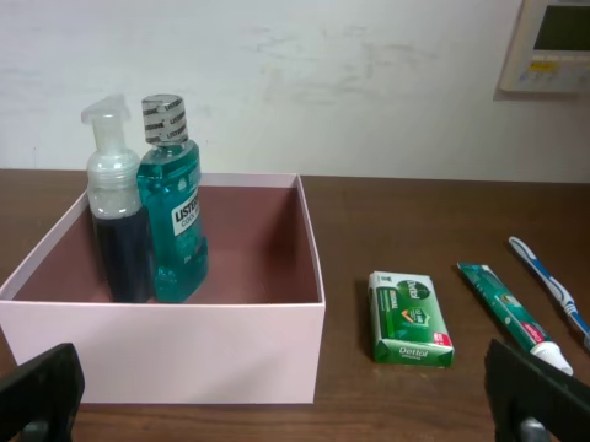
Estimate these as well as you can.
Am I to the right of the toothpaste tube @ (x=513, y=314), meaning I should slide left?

no

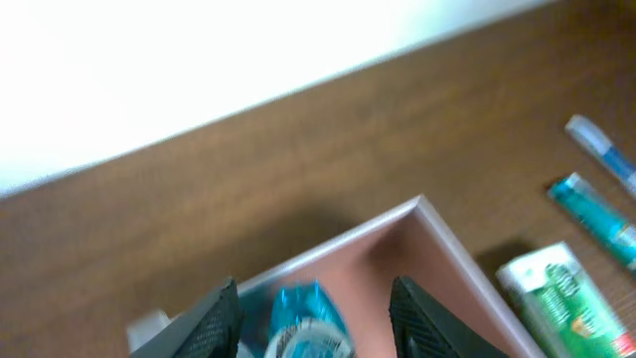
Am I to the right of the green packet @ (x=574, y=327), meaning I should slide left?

no

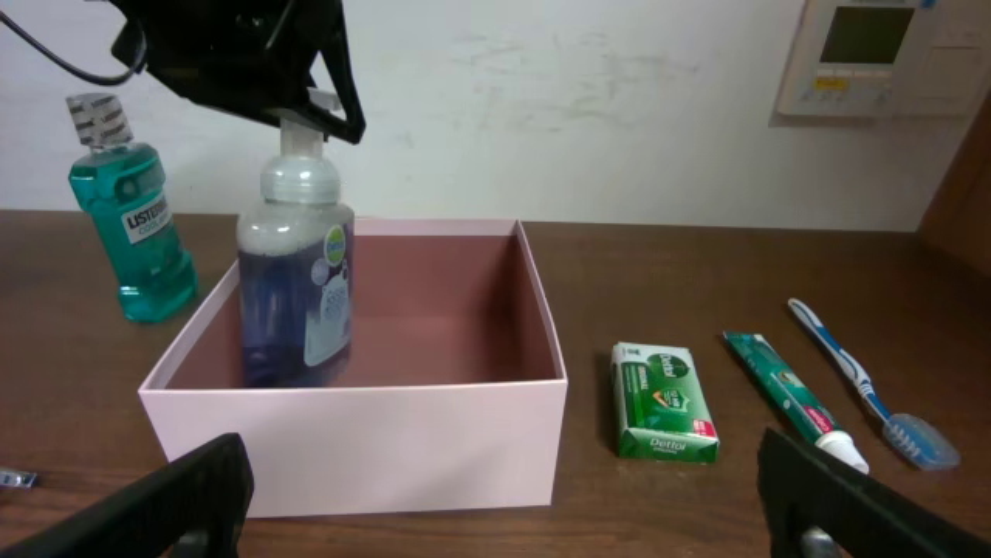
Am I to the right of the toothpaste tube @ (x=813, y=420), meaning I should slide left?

no

